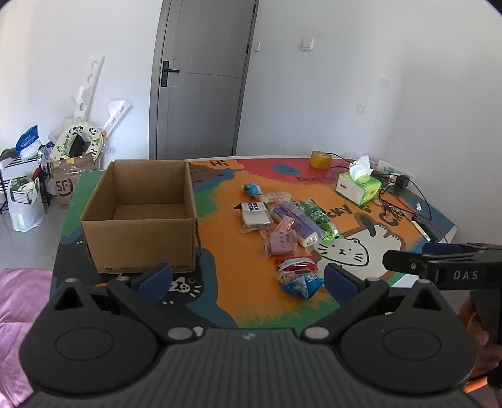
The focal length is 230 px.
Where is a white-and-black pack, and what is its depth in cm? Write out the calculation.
Position in the image: (254, 215)
Edges: (241, 218), (268, 212)
Span in pixels = √((268 - 241)² + (218 - 212)²) = 28 px
Actual span ≈ 5.6 cm
Depth = focal length · actual span / span in pixels = 230 · 5.6 / 28 = 46.0 cm
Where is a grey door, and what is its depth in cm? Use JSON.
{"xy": [201, 78], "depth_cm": 182.0}
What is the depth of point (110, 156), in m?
1.77
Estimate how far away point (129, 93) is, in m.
1.58
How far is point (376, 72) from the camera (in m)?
0.90
